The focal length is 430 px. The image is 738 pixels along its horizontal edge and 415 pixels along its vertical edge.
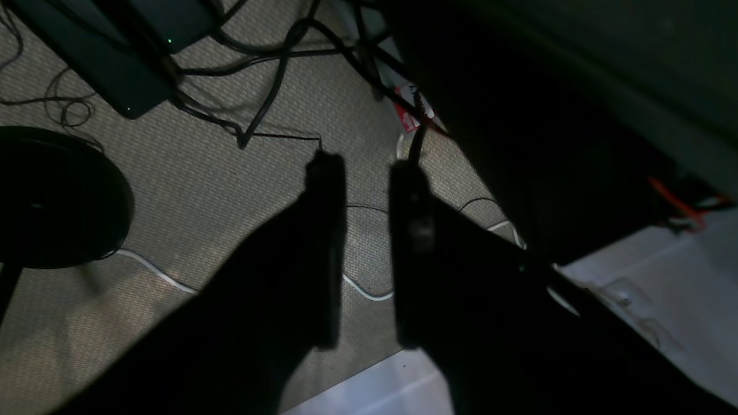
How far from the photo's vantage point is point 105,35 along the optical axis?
0.538 m

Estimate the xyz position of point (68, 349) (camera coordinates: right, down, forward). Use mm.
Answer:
(-605, 286, 861)

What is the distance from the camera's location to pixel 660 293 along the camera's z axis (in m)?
0.959

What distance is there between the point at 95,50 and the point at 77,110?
10.2 centimetres

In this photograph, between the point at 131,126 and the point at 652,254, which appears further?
the point at 652,254

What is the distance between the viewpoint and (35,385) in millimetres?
900

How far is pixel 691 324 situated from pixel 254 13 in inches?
40.91

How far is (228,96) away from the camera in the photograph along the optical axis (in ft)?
2.117

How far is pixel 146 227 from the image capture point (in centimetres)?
74.1

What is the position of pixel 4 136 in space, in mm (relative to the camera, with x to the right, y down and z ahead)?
(-491, -95, 586)

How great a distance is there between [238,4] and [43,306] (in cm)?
64.7

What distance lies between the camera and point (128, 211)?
2.341 ft

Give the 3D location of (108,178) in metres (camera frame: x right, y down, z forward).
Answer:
(-0.399, -0.044, 0.667)

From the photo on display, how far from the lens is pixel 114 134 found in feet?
2.088

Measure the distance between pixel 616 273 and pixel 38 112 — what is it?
1150 millimetres

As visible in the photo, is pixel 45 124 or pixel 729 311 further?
pixel 729 311

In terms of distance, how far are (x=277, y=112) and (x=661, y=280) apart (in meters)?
0.910

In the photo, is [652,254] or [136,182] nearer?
[136,182]

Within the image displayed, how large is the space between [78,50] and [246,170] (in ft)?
0.897

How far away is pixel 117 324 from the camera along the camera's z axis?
853 mm

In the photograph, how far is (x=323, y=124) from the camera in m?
0.710
